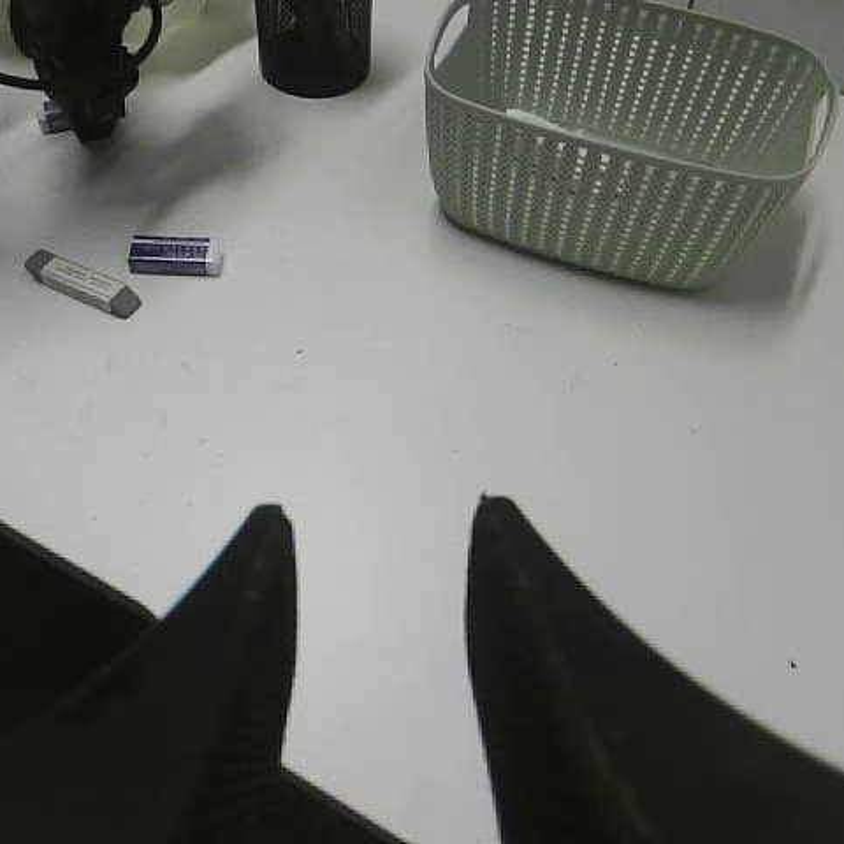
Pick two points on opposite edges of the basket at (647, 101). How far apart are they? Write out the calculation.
True size ~ 19.0 cm
Edge pixels: (426, 86), (803, 180)
Size in the image = sqrt((803 - 426)**2 + (180 - 86)**2) = 389 px
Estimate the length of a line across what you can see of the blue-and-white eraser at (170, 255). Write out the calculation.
True size ~ 5.0 cm
Edge pixels: (129, 254), (222, 257)
Size in the image = sqrt((222 - 129)**2 + (257 - 254)**2) = 93 px
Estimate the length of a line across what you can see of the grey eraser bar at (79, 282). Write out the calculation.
True size ~ 6.7 cm
Edge pixels: (27, 259), (138, 308)
Size in the image = sqrt((138 - 27)**2 + (308 - 259)**2) = 121 px
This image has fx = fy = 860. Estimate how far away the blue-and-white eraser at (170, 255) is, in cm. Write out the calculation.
Depth = focal length * true size / size in the image = 860 * 5.0 / 93 = 46.2 cm
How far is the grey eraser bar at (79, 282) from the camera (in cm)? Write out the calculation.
Depth = focal length * true size / size in the image = 860 * 6.7 / 121 = 47.6 cm
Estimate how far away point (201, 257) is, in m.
0.472
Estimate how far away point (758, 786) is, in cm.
6.0
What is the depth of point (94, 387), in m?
0.426
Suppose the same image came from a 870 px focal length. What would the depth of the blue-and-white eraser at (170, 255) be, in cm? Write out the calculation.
Depth = focal length * true size / size in the image = 870 * 5.0 / 93 = 46.8 cm
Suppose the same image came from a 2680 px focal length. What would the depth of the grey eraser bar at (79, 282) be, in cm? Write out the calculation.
Depth = focal length * true size / size in the image = 2680 * 6.7 / 121 = 148.4 cm
